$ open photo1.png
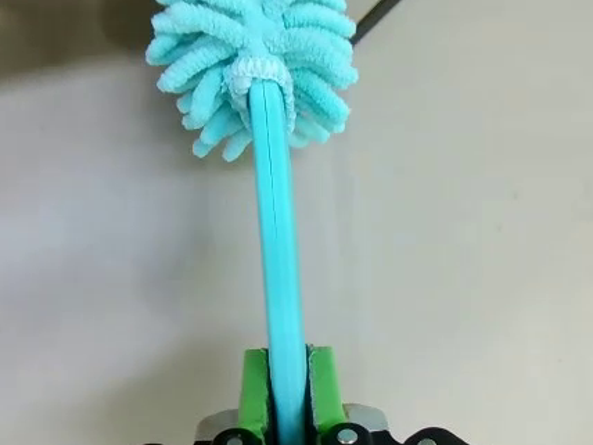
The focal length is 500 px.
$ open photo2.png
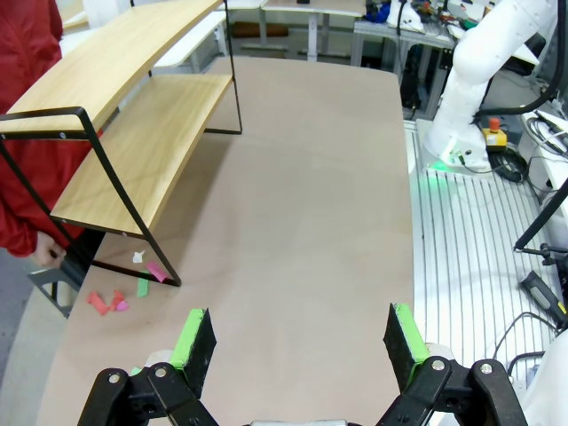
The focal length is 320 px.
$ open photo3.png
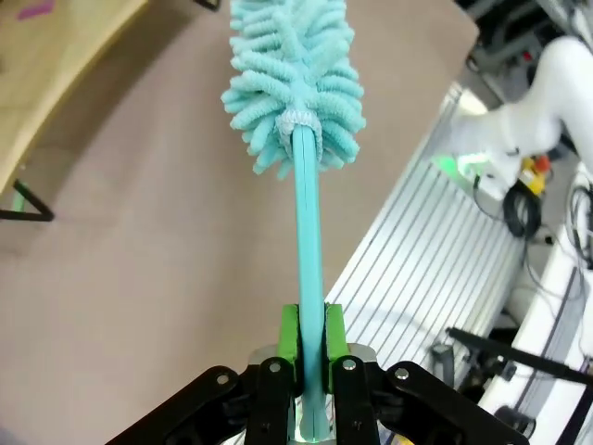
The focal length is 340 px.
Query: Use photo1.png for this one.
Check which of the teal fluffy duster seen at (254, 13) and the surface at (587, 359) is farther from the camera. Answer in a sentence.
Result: Comparing how far the teal fluffy duster seen at (254, 13) and the surface at (587, 359) are from the camera, the farther is the surface at (587, 359).
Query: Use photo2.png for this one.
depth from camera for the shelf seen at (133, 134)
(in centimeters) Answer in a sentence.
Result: The camera sees the shelf seen at (133, 134) at a depth of 51.5 centimeters.
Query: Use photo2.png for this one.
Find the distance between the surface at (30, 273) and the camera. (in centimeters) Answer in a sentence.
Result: From where the picture was taken, the surface at (30, 273) is about 104.8 centimeters away.
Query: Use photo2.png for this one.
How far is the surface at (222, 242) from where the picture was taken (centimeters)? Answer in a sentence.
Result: The surface at (222, 242) is at a depth of 57.6 centimeters.
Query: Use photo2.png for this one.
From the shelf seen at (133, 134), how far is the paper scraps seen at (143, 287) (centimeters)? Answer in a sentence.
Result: In the real scene, the shelf seen at (133, 134) and the paper scraps seen at (143, 287) are separated by 27.1 centimeters, point to point.
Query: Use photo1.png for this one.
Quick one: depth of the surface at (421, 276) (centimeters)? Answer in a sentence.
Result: The surface at (421, 276) sits 27.0 centimeters from the camera.
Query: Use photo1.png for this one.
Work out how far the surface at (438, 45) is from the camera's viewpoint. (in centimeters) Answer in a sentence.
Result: The depth of the surface at (438, 45) is 29.7 centimeters.
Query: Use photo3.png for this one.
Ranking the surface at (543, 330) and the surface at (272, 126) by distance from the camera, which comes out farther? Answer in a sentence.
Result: Of the surface at (543, 330) and the surface at (272, 126), the one sitting further away is the surface at (543, 330).
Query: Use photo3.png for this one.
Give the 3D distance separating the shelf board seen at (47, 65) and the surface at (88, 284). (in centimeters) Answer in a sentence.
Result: In the real scene, the shelf board seen at (47, 65) and the surface at (88, 284) are separated by 29.1 centimeters, point to point.
